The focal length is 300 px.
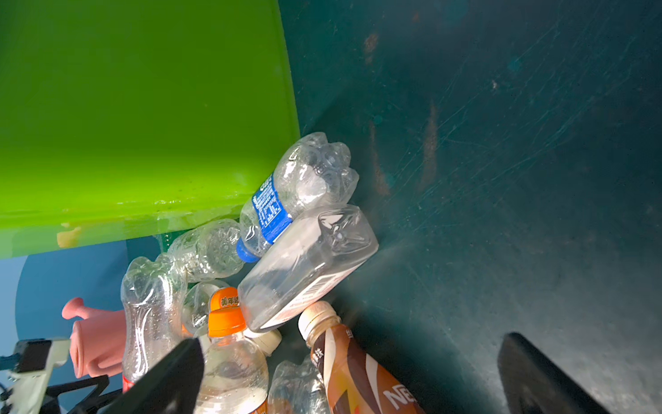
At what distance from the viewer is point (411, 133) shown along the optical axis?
213 mm

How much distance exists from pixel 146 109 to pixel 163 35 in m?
0.058

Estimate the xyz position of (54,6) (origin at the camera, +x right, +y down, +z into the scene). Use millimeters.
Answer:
(-160, -109, 170)

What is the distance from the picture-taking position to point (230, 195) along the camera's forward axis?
265mm

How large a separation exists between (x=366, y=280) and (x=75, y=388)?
0.476 metres

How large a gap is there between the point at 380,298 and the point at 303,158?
119mm

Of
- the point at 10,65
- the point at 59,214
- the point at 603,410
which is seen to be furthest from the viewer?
the point at 59,214

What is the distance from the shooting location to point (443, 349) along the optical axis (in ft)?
0.680

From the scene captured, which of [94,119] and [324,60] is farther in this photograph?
[324,60]

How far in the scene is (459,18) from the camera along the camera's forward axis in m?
0.183

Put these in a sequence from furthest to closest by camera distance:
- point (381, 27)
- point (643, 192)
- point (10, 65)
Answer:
point (381, 27)
point (10, 65)
point (643, 192)

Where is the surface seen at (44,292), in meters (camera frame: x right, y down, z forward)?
(-0.636, 0.175, 0.713)

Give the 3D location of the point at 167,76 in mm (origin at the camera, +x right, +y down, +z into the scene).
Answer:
(-116, -88, 212)

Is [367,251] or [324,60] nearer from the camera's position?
[367,251]

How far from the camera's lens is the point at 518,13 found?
0.160 metres

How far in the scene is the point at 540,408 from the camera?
7.9 centimetres

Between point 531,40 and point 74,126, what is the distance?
0.260m

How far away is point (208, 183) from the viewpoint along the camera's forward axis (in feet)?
0.776

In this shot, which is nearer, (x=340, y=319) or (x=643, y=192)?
(x=643, y=192)

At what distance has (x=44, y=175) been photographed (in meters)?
0.166

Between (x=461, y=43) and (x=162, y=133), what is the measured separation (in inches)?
8.11

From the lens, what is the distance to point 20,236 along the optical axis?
21.0 cm

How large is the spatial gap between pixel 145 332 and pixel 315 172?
26.6 centimetres
